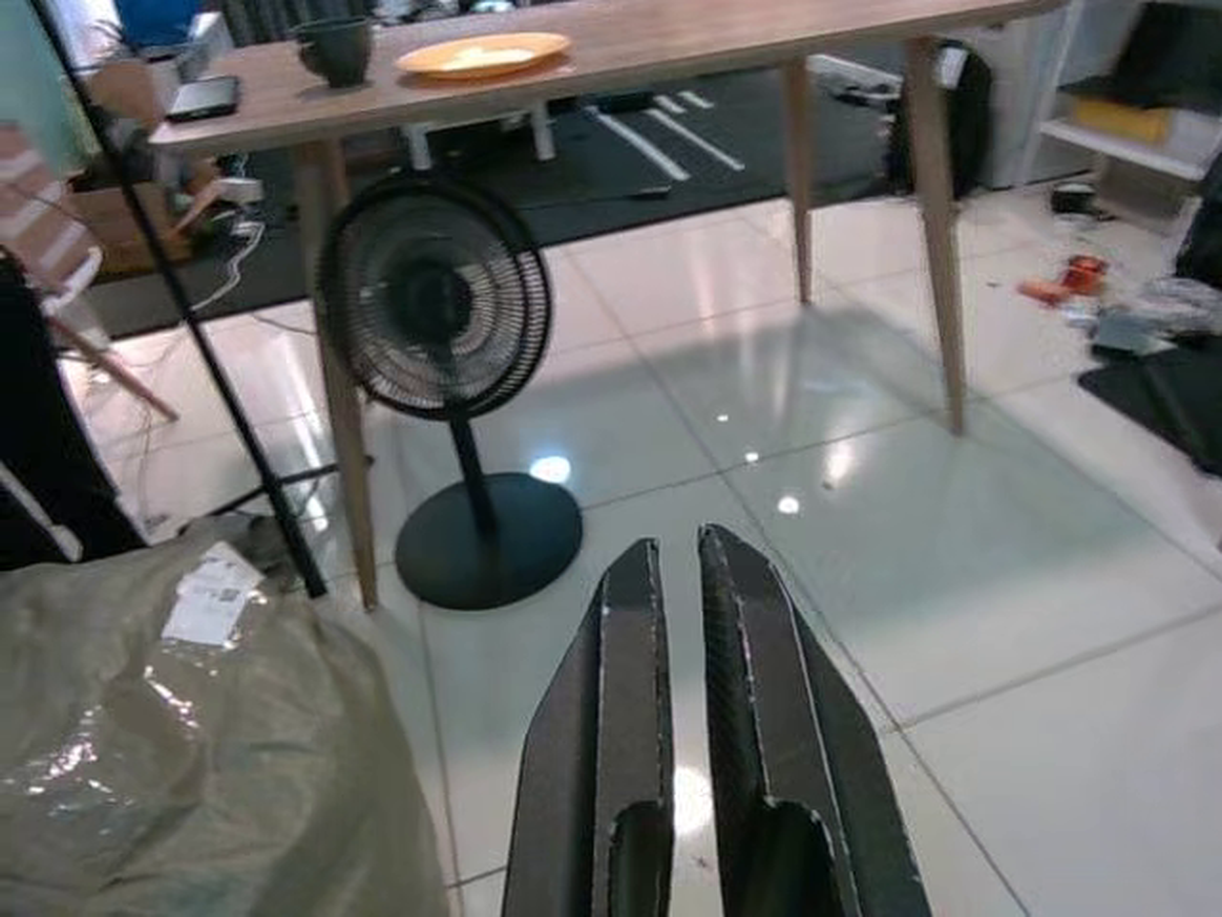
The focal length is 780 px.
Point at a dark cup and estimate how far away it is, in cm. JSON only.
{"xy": [344, 48], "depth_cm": 86.3}
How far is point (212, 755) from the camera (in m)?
0.556
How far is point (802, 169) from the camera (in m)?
1.464
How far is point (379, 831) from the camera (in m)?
0.606
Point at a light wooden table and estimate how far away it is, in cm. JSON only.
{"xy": [802, 29], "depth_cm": 89.7}
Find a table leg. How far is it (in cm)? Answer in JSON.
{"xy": [340, 384], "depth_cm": 96.6}
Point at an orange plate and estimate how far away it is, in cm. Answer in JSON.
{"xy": [482, 52], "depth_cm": 89.0}
